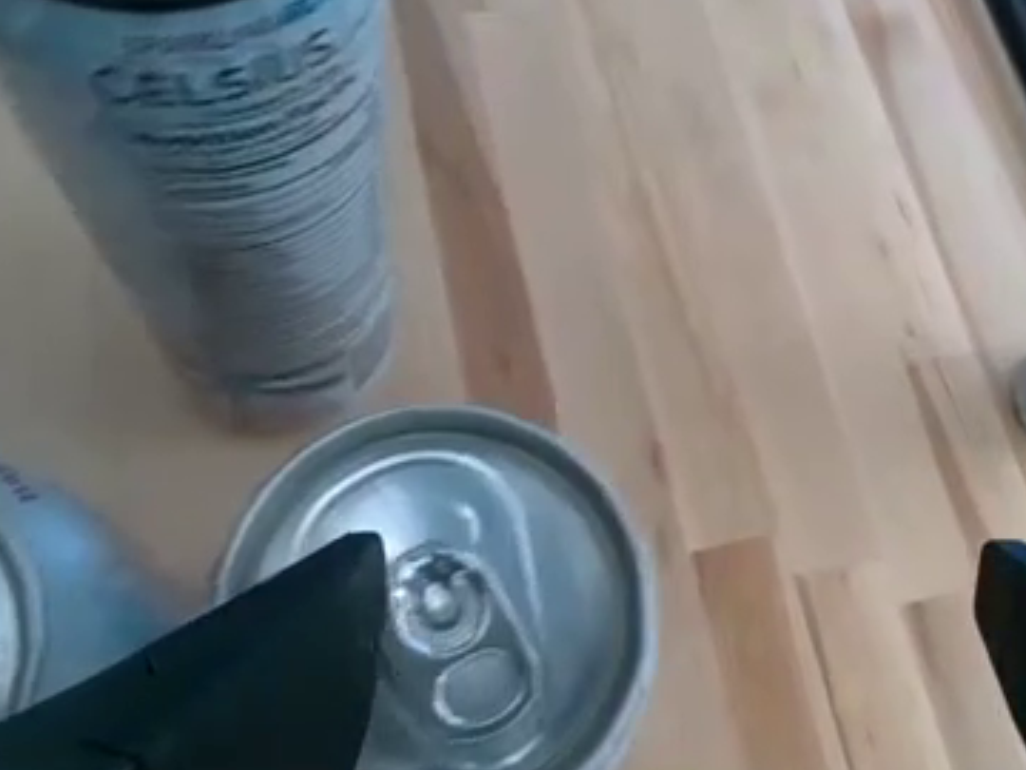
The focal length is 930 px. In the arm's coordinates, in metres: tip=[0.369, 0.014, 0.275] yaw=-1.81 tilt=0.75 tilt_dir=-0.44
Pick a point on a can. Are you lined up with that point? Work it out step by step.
Can: at (522, 594)
Going straight down, the gripper lands at: (678, 591)
Error right in the picture ≈ -0.021 m
Error up in the picture ≈ -0.001 m
Picture right, in the arm's axes = (cos(yaw), sin(yaw)) = (cos(-1.81), sin(-1.81)) = (-0.237, -0.972)
Picture up, in the arm's axes = (-sin(yaw), cos(yaw)) = (0.972, -0.237)
Move = error right * picture right + error up * picture up = -0.021 * (-0.237, -0.972) + (-0.001) * (0.972, -0.237) = (0.004, 0.021) m
Target = tip + move = (0.369, 0.014) + (0.004, 0.021) = (0.373, 0.035) m
Length of the move = sqrt(0.004^2 + 0.021^2) = 0.021 m
Lined up (within 0.02 m)? 0.021 >= 0.02, so no
